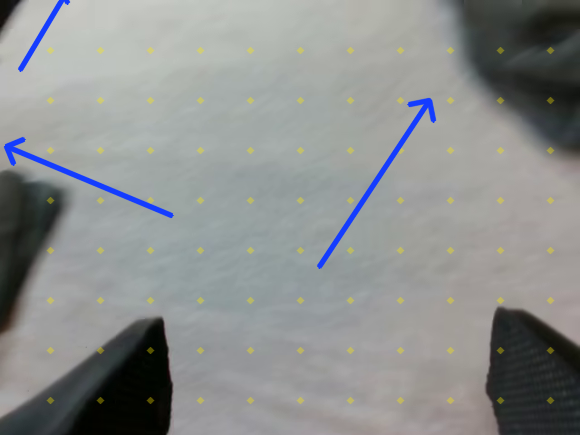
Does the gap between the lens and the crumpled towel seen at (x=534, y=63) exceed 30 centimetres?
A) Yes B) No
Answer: A
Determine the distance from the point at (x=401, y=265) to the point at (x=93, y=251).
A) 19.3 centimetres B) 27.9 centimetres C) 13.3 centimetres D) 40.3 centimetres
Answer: B
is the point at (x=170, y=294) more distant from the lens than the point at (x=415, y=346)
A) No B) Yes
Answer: B
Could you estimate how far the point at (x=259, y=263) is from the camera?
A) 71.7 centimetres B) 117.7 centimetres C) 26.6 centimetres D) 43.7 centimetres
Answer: D
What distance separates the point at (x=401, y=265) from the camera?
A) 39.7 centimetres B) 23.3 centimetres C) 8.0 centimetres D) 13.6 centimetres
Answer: A
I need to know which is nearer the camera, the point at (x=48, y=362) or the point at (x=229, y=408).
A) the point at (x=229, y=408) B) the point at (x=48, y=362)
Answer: A
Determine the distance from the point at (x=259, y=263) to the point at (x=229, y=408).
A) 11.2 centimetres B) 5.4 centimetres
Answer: A
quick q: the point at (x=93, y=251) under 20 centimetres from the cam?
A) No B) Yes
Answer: A
